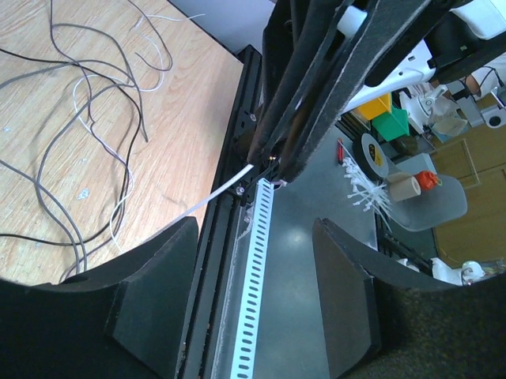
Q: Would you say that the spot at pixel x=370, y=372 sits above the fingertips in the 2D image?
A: No.
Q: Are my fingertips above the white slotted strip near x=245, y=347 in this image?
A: Yes.
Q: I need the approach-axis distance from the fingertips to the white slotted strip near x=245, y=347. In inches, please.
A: Something like 1.1 inches.
